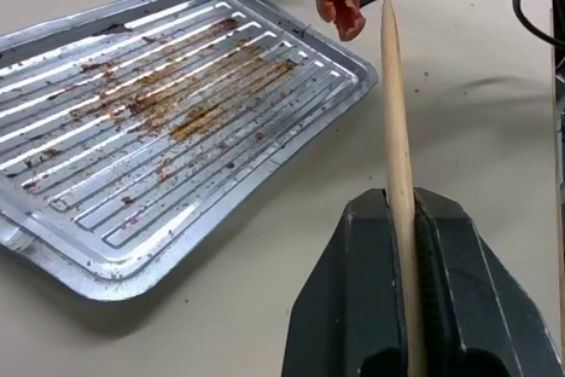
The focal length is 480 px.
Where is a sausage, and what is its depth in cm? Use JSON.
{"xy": [342, 3], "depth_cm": 17.7}
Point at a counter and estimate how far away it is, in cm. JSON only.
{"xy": [217, 330], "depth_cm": 17.5}
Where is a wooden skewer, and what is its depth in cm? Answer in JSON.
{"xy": [396, 111], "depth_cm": 10.9}
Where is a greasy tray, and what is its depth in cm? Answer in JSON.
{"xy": [158, 111], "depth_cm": 23.5}
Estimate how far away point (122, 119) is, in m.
0.224
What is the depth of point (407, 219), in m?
0.083
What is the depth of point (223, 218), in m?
0.197
